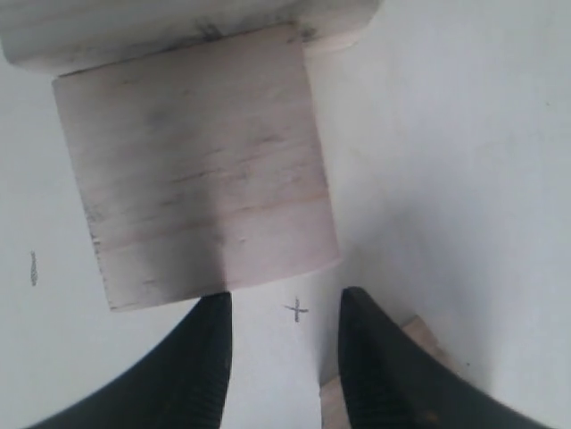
[request] How far is the surface at column 222, row 268 from where the picture was taken?
[reply] 10.7 cm
[request] How far is the surface at column 92, row 71 from where the picture was taken?
[reply] 10.1 cm
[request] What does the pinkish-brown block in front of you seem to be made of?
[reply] Wood, it seems
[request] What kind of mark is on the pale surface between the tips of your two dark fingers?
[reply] A small dark cross
[request] Between the surface at column 222, row 268 and the spot at column 178, row 22, what's the distance?
[reply] 5.6 cm
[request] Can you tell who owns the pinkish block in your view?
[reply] No, the photo can't show that
[request] distance from camera to the spot at column 178, row 22?
[reply] 8.8 cm
